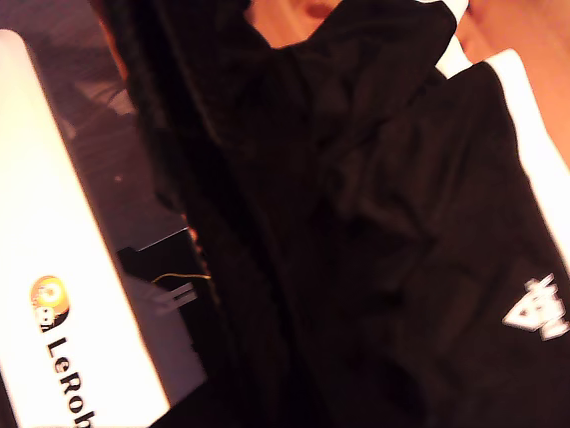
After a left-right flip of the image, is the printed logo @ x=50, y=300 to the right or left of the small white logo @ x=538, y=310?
Right

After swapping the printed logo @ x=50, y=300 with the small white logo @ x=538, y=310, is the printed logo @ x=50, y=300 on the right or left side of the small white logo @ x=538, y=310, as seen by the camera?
Right

